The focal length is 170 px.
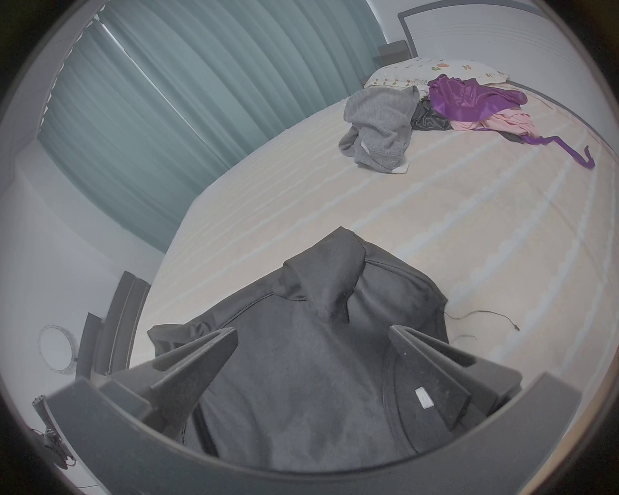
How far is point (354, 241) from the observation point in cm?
21.6

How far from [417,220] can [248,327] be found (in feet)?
0.94

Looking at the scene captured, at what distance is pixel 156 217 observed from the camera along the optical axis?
149.9 cm

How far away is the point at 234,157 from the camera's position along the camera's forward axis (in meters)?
1.27

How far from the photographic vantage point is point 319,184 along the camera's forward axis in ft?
1.16

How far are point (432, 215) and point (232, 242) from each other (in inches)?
16.36

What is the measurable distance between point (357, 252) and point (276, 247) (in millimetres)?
155

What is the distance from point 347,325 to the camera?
17.1 centimetres

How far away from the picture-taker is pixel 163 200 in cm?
138.0

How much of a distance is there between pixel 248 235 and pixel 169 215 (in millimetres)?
1885

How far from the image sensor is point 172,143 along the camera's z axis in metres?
1.02

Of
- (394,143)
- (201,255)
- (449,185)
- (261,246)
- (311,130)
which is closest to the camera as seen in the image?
(449,185)

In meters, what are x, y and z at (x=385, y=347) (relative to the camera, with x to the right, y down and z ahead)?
(0.075, 0.098, 0.140)

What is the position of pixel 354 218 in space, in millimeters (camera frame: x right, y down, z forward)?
(71, -45, 253)

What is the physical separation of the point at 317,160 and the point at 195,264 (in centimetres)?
47.8

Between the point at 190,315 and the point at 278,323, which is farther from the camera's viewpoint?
the point at 190,315

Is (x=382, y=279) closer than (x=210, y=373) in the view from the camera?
No

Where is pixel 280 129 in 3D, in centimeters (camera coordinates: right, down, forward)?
(-23.9, -96.8, 117.8)

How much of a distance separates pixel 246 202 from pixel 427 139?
20.28 inches

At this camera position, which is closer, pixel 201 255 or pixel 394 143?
pixel 394 143

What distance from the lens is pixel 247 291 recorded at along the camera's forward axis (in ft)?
0.90

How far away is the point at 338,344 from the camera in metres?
0.16

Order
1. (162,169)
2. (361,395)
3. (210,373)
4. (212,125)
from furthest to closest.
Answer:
(162,169)
(212,125)
(361,395)
(210,373)
